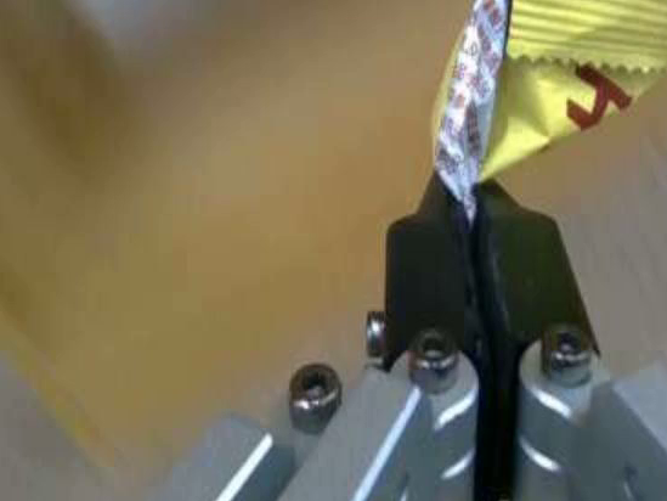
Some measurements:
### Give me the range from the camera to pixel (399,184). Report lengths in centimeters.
42.0cm

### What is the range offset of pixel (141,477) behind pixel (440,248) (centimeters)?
29.0cm

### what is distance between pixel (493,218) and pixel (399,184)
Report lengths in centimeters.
29.9cm

